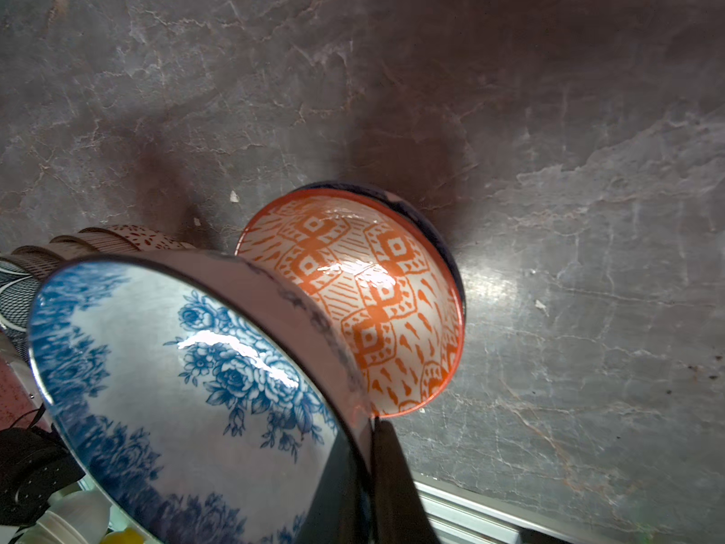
Of the spot at pixel (x=16, y=138) and the orange-red geometric bowl near (x=356, y=291), which is a longer way from the camera?
Answer: spot at pixel (x=16, y=138)
I'd like the distance from the camera to the spot at pixel (x=723, y=187). I need it in m. Just the number.
Answer: 0.135
Depth-wise, the spot at pixel (x=317, y=316) or the spot at pixel (x=8, y=194): which comes first?
Answer: spot at pixel (x=317, y=316)
Distance, the orange-red geometric bowl near (x=356, y=291) to the spot at pixel (x=8, y=194) in m? Just the number.
Answer: 0.409
For this image, determine the depth of the spot at pixel (x=587, y=22). I need it in m. Just the number.
Answer: 0.128
